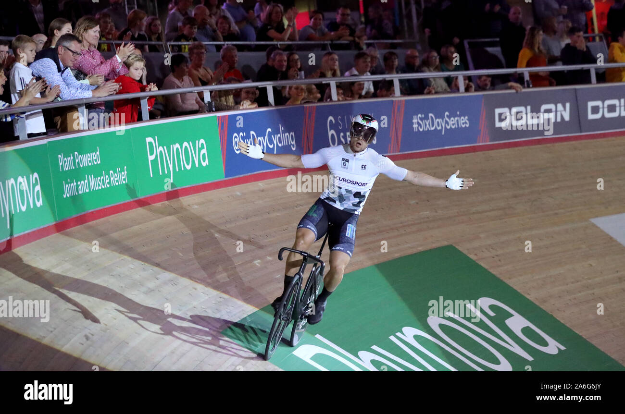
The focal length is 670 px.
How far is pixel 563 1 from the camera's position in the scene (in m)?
13.9

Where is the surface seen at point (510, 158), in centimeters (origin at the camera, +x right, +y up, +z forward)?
(303, 74, 1026)

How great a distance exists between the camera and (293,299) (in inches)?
185

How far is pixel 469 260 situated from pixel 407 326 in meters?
1.51

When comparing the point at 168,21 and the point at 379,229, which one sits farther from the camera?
the point at 168,21

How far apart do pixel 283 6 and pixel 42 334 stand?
1103 cm

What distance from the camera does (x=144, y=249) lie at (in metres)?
6.25

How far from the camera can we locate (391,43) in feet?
44.5

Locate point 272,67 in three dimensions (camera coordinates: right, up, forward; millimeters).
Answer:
(-544, 1886, 9109)

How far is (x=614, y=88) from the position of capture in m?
12.0

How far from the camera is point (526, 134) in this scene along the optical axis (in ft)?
36.7

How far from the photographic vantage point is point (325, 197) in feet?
17.1

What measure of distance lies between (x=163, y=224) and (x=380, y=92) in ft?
15.0

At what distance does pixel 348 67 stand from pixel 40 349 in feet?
25.8

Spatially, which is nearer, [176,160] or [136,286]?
[136,286]

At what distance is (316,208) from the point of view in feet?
17.0

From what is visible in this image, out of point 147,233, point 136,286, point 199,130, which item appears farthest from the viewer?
point 199,130

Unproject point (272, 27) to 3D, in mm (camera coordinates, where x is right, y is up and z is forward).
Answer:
(-625, 2835, 10586)

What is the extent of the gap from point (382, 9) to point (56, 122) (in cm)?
869

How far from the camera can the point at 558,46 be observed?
1209cm

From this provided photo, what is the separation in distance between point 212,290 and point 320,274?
1.15 m

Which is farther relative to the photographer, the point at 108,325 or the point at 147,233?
the point at 147,233
